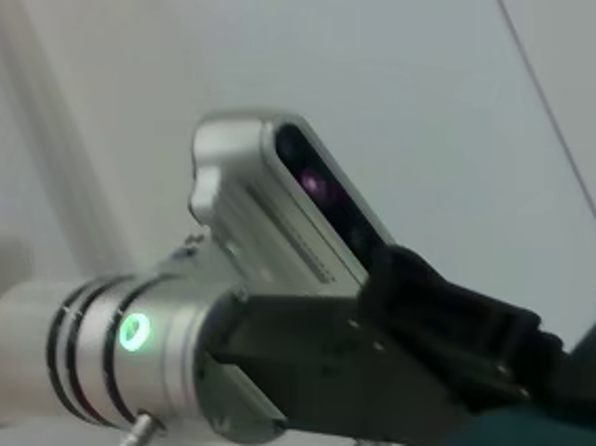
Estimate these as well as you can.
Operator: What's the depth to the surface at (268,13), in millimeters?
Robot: The camera is 950mm from the surface at (268,13).
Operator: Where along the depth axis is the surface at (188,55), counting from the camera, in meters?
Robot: The surface at (188,55) sits about 1.079m away.
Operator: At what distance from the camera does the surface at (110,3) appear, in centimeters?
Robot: The camera is 117.2cm from the surface at (110,3).
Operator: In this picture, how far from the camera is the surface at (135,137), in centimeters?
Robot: Looks like 122.4cm.
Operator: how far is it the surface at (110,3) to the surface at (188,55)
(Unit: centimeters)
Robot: Estimated: 13.4cm.
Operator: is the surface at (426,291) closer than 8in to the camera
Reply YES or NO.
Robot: NO
